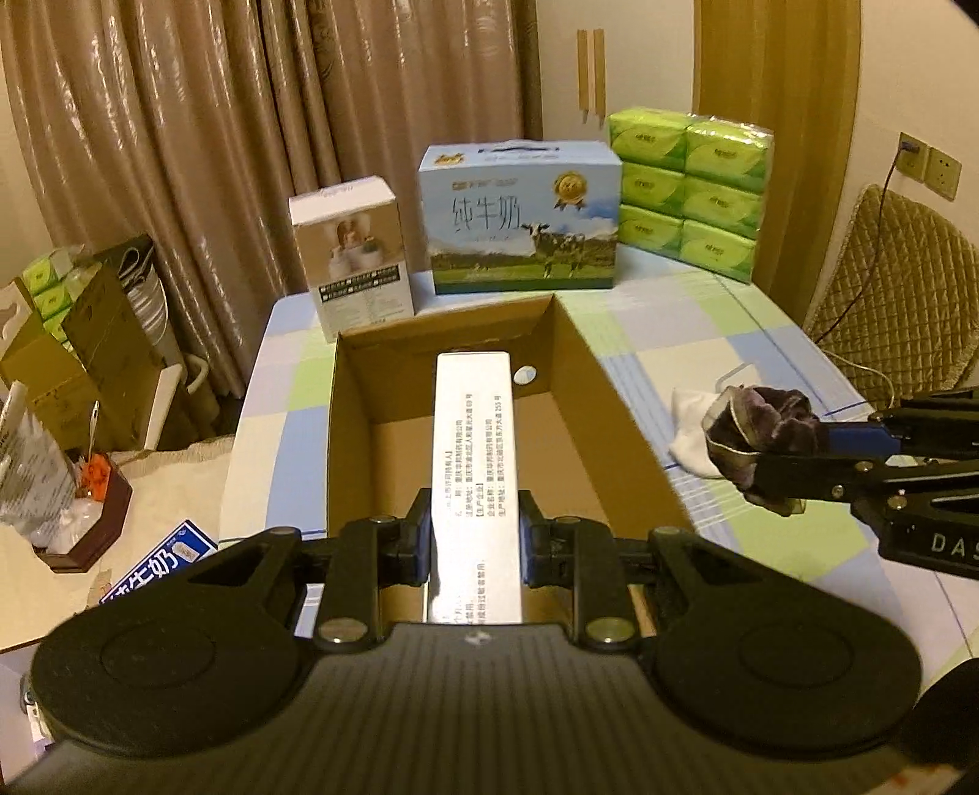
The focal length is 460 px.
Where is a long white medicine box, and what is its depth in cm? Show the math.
Pixel: (473, 465)
Endpoints: (431, 488), (517, 488)
Apparent span = 517 - 431 = 86 px
Physical span: about 2.6 cm
Depth = focal length * physical span / apparent span = 460 * 2.6 / 86 = 13.9 cm
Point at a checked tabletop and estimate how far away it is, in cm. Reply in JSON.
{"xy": [704, 318], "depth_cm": 59.8}
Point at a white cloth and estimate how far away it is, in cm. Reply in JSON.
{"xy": [689, 428], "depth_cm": 42.2}
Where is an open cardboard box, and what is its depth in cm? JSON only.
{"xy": [603, 392], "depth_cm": 35.2}
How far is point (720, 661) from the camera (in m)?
0.045
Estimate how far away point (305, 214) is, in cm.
50.6
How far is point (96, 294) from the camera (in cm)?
84.1
